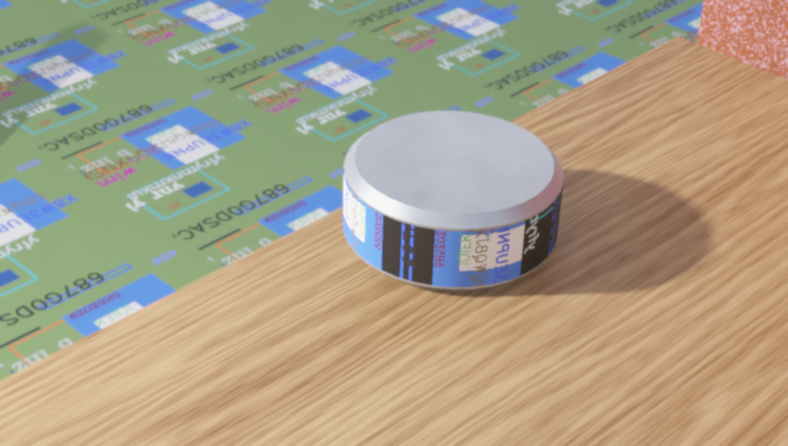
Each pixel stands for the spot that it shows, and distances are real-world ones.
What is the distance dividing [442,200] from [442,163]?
0.087 feet

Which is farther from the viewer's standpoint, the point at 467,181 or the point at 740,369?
the point at 467,181

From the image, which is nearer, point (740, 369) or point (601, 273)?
point (740, 369)

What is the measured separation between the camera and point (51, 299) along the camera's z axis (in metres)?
1.70

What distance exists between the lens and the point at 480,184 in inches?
20.52

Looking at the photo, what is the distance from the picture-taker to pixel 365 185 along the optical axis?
20.45 inches

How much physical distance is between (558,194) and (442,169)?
4.5cm

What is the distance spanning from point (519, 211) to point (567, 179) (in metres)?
0.09

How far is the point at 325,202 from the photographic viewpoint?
6.228ft

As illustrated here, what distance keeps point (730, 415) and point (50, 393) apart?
229 mm

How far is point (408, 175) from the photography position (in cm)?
52.5

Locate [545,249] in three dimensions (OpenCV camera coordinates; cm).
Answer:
(5.8, 1.0, 53.1)

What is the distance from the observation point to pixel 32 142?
2007mm

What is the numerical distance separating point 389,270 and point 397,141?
55 millimetres

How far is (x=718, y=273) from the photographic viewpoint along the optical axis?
0.54m

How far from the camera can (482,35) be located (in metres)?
2.35

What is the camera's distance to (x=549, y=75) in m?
2.23

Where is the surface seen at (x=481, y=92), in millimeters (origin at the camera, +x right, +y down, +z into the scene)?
(138, -204, 2177)

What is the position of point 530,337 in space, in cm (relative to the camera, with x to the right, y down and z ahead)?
(4.9, 4.1, 50.1)

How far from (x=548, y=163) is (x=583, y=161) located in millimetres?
75
